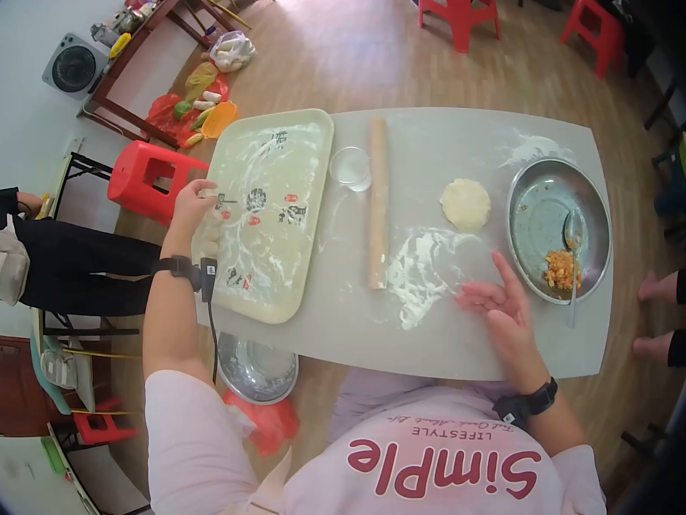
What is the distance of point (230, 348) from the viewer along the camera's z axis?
3.076 ft

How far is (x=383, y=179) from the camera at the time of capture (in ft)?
1.25

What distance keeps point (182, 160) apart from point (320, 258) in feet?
3.09

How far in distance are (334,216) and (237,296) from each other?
0.767 feet

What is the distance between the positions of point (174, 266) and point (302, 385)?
2.403ft

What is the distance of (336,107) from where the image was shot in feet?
3.41

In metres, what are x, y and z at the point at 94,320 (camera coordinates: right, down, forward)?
(-1.725, 0.475, 1.185)

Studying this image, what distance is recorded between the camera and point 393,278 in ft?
1.26

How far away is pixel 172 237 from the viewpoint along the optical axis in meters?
0.34

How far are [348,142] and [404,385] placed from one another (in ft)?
1.38

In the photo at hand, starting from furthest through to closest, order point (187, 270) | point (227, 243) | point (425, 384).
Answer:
point (227, 243), point (425, 384), point (187, 270)

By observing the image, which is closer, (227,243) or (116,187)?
(227,243)

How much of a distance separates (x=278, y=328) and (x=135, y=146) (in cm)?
101.8

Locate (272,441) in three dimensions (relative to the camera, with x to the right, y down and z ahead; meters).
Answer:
(-0.243, 0.702, 0.793)

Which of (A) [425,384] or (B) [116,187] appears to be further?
(B) [116,187]

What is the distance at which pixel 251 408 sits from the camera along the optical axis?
83.2cm

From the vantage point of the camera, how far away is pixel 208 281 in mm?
379

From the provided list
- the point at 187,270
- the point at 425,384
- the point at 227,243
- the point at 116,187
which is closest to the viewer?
the point at 187,270

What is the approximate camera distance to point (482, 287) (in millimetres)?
303

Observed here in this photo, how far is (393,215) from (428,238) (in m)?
0.07

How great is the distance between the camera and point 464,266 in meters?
0.35

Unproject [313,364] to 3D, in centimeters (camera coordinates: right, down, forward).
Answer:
(-9.8, 38.6, 88.9)

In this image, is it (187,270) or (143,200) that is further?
(143,200)
